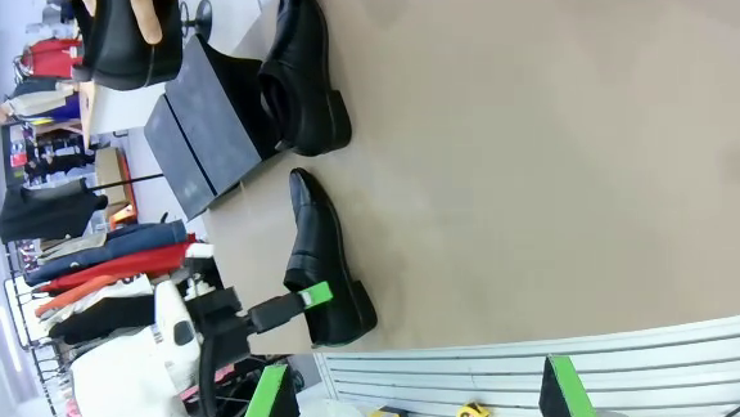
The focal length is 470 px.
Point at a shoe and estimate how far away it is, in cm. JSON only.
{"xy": [338, 322], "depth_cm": 65.0}
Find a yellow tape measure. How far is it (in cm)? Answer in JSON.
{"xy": [472, 416], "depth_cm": 76.0}
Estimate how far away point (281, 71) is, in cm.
54.8
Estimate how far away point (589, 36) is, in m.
0.363
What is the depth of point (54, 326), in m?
1.472
